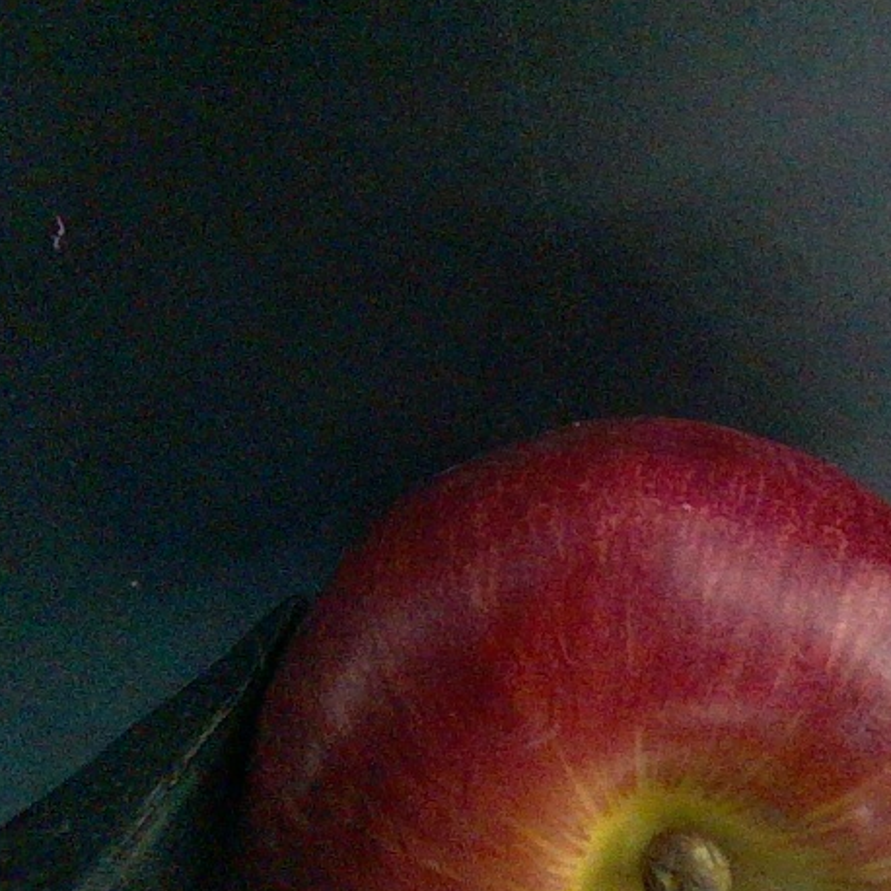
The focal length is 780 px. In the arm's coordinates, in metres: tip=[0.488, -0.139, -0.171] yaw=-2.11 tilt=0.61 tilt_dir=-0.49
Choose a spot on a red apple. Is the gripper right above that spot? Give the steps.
Red apple: pixel (654, 600)
Going straight down, the gripper lands at: (617, 626)
Offset right in the image ≈ 0.001 m
Offset up in the image ≈ 0.008 m
Image right, in the arm's axes = (cos(yaw), sin(yaw)) = (cos(-2.11), sin(-2.11)) = (-0.513, -0.858)
Image up, in the arm's axes = (-sin(yaw), cos(yaw)) = (0.858, -0.513)
Move = offset right × image right + offset up × image up = 0.001 × (-0.513, -0.858) + 0.008 × (0.858, -0.513) = (0.006, -0.005) m
Target = tip + move = (0.488, -0.139) + (0.006, -0.005) = (0.494, -0.144) m
Distance to move = √(0.006² + (-0.005)²) = 0.008 m
Lined up (within 0.02 m)? 0.008 < 0.02, so yes
